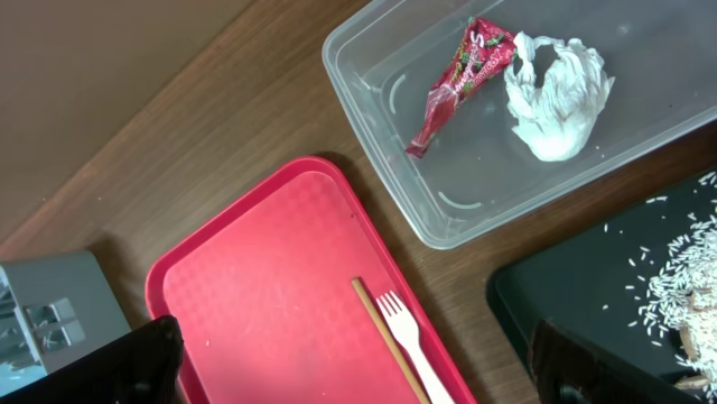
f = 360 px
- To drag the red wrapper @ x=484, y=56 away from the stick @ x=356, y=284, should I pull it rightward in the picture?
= yes
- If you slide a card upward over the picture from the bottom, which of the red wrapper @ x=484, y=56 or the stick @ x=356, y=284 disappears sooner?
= the stick
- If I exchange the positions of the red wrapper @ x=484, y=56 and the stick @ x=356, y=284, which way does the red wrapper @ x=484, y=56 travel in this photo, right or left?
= left
